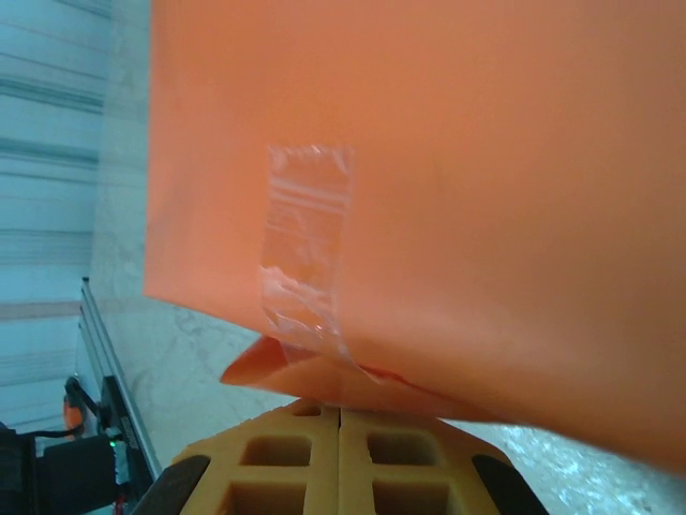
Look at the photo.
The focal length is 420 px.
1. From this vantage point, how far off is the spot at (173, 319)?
31.2 centimeters
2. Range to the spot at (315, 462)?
6.3 centimeters
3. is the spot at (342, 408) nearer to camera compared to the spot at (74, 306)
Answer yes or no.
Yes
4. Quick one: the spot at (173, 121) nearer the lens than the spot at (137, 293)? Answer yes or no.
Yes
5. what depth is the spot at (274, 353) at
7.8 centimeters
